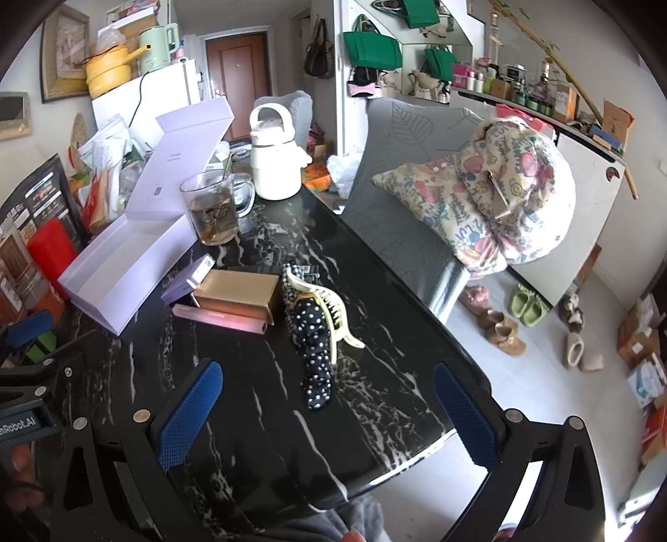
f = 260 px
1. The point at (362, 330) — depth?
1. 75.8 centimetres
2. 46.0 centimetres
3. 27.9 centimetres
3
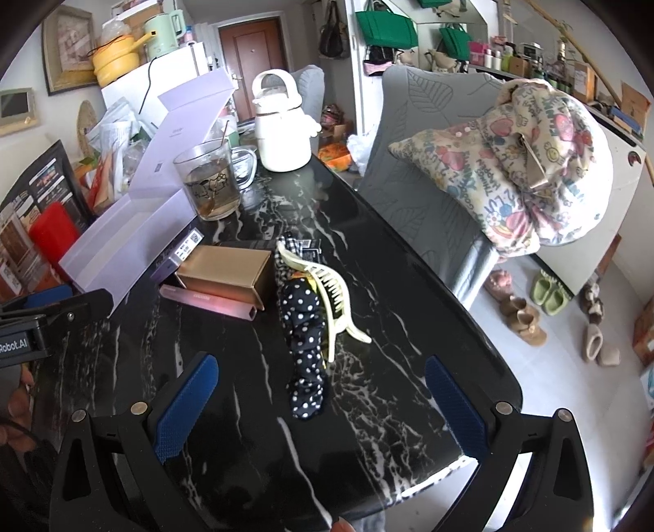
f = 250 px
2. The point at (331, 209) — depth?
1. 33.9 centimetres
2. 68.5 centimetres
1
